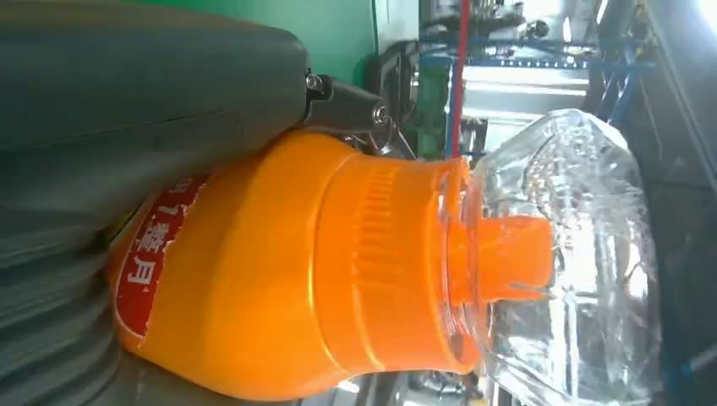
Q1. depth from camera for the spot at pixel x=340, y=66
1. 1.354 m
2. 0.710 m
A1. 2

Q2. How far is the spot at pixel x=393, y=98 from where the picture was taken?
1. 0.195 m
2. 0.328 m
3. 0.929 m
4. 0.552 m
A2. 3

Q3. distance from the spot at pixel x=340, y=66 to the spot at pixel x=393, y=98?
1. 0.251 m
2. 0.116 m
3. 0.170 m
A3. 1

